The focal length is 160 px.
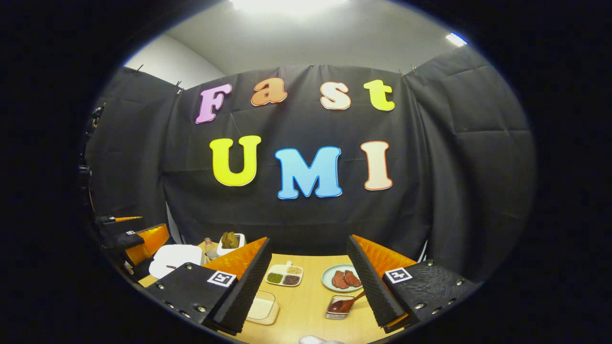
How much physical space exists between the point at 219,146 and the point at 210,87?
0.53m

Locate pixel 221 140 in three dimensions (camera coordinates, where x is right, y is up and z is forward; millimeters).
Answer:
(-486, 226, 762)

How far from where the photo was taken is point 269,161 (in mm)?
781

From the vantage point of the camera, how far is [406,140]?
754 millimetres

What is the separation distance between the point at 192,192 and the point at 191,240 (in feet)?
1.34

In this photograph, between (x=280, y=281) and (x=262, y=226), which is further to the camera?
(x=262, y=226)

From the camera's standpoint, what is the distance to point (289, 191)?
0.79m

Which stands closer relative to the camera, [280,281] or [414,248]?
[280,281]

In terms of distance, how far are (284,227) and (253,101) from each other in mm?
834

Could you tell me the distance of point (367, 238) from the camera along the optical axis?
75.6 centimetres

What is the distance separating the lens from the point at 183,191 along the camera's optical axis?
0.77 meters

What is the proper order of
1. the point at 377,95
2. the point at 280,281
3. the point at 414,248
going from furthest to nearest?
the point at 377,95 → the point at 414,248 → the point at 280,281

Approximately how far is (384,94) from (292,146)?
715 mm

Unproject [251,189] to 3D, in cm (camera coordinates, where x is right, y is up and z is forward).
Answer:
(-29.8, -9.0, 79.1)

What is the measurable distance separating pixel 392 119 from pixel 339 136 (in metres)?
0.38

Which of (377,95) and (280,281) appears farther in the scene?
(377,95)

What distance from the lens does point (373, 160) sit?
761 millimetres

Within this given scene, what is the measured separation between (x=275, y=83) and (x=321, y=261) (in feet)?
3.76

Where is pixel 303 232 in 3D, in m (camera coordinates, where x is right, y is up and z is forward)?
(-0.017, -0.359, 0.792)

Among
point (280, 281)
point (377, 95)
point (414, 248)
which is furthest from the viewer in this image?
point (377, 95)

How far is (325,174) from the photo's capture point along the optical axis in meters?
0.78

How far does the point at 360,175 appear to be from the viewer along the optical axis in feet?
2.54

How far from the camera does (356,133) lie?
77.5 centimetres
